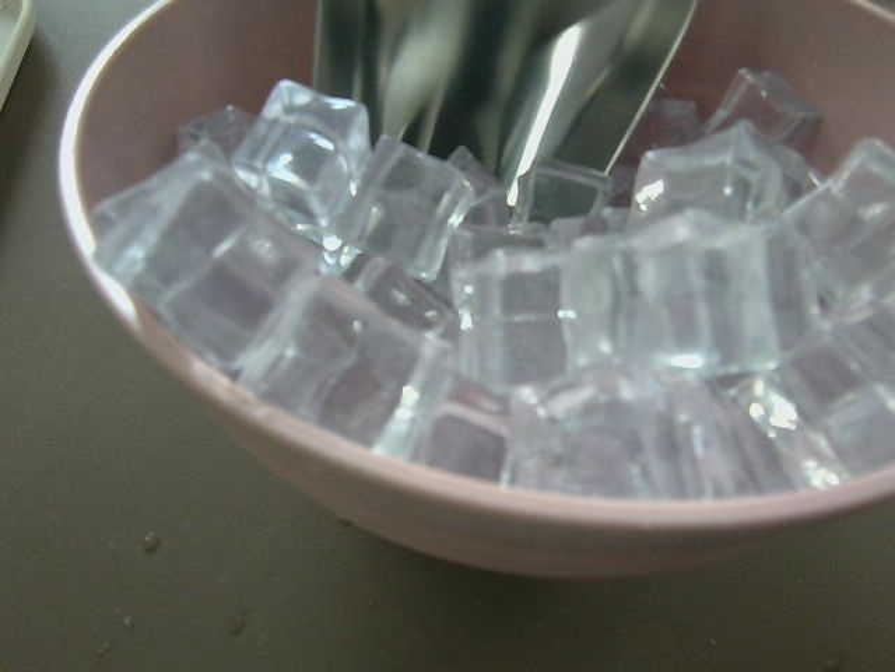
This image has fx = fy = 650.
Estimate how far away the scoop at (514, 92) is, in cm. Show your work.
Physical span: about 9.0 cm
Opposite edges: (327, 92), (653, 92)
Apparent span = 653 - 327 = 326 px
Distance = focal length * physical span / apparent span = 650 * 9.0 / 326 = 17.9 cm
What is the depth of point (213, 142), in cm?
15.1
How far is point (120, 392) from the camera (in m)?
0.212
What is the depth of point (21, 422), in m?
0.206
